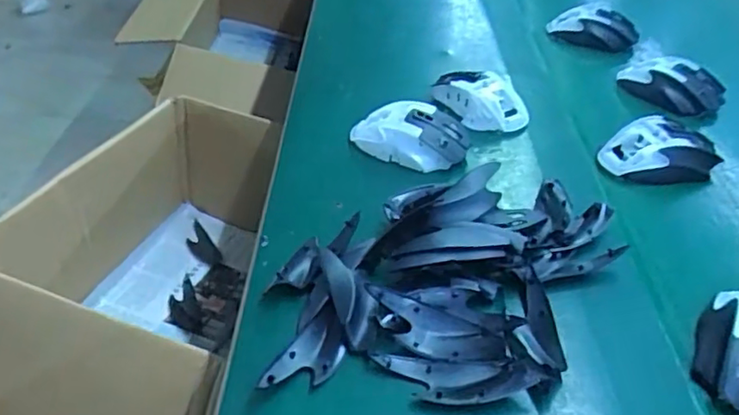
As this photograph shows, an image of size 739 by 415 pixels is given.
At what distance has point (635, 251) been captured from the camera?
0.513 meters

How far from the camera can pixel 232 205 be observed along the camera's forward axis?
0.946 meters

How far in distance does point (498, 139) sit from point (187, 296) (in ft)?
1.485

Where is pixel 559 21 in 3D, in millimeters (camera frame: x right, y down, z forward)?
(259, -254, 856)

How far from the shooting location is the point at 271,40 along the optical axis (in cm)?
182.8

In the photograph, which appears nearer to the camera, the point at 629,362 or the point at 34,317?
the point at 629,362

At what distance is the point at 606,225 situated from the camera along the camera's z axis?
514 millimetres

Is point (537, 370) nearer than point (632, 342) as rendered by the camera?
Yes

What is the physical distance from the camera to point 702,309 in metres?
0.467

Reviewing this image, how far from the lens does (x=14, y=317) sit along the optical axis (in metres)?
0.566

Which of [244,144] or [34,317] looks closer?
[34,317]

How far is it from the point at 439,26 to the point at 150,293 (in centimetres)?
53.5

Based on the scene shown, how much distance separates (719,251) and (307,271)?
1.124 feet

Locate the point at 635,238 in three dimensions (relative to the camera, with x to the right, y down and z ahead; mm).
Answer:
(223, 26, 526)

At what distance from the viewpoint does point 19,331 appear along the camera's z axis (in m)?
0.567

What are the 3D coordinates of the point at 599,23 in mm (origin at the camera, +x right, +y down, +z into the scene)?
(310, -249, 848)

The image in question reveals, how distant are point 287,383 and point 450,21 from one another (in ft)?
2.051

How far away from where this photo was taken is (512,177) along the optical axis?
0.581m

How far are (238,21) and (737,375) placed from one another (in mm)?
1665

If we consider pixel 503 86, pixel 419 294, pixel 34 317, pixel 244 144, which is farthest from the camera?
pixel 244 144

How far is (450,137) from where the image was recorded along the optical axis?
1.967ft

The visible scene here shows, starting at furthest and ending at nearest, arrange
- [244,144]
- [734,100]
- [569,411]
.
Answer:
[734,100], [244,144], [569,411]

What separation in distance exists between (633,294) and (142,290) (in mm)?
629
